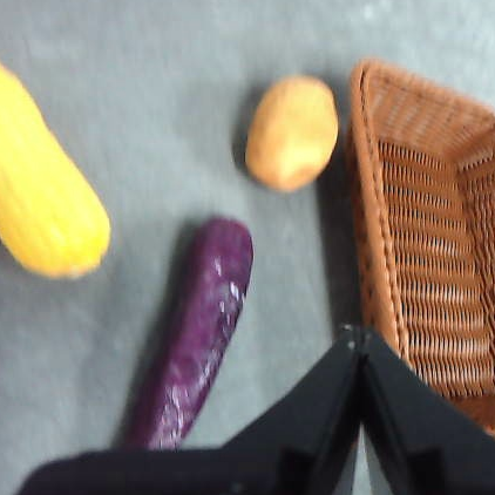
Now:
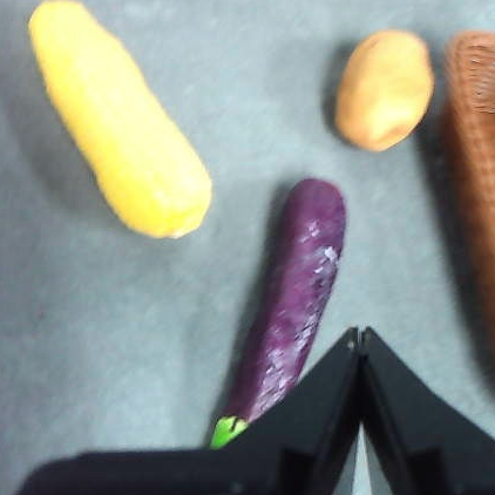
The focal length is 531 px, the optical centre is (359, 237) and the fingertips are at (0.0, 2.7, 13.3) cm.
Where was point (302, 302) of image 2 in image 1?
[205, 338]
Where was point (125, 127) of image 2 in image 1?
[22, 165]
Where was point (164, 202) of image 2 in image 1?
[61, 239]
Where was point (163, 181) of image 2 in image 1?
[60, 219]
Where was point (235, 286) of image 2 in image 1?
[134, 325]
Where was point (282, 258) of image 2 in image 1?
[185, 295]
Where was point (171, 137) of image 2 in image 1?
[70, 176]
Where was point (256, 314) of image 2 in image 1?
[156, 352]
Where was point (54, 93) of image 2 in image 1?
out of view
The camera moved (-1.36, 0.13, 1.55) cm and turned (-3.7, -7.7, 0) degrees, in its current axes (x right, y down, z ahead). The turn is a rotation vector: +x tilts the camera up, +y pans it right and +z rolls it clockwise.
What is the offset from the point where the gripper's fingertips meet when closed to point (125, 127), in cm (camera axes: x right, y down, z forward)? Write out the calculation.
Same point in image 1: (22, 165)
Lens distortion: small
Without the rotation = (22, 165) rotated by (3.7, 7.7, 0) degrees = (112, 136)
Parallax in x = 112 - 125 = -13 px
Pixels from centre = 112 - 359 = -247 px
Depth = (focal length * move right - pixels from centre * move ahead) / parallax = (531 * (-1.36) - (-247) * 1.55) / (-13) = (-722.16 - (-382.85)) / (-13) = -339.31 / (-13) = 26.1 cm
Right of the camera = (x - centre x) * depth / focal length = (125 - 359) * 26.1 / 531 = -11.5 cm
Down from the camera = (y - centre y) * depth / focal length = (127 - 237) * 26.1 / 531 = -5.4 cm
From the fingertips = (right, down, depth) - fingertips = (-11.5, -5.4, 26.1) - (0.0, 2.7, 13.3) = (-11.5, -8.1, 12.8) cm
If I closed now, would that point be between the fingertips? no
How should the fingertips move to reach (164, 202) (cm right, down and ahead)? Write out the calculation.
Same point in image 1: (61, 239)
Lens distortion: small, but there's too little parallax to triangulate reliably
Estimated depth ≈ 25.4 cm
Right of the camera = (x - centre x) * depth / focal length = (164 - 359) * 25.4 / 531 = -9.3 cm
Down from the camera = (y - centre y) * depth / focal length = (202 - 237) * 25.4 / 531 = -1.7 cm
From the fingertips = (right, down, depth) - fingertips = (-9.3, -1.7, 25.4) - (0.0, 2.7, 13.3) = (-9.3, -4.4, 12.1) cm
If I closed now, would that point be between the fingertips? no
